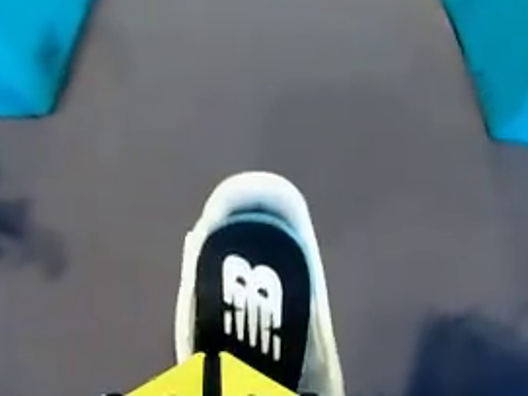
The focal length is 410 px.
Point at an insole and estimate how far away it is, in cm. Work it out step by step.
Position in the image: (254, 289)
Endpoints: (197, 296), (309, 305)
Size in the image = sqrt((309 - 197)^2 + (305 - 296)^2) = 112 px
Real size: about 5.5 cm
Depth = focal length * real size / size in the image = 410 * 5.5 / 112 = 20.1 cm
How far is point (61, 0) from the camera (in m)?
0.319
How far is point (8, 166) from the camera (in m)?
0.323
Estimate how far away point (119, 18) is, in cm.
38.0
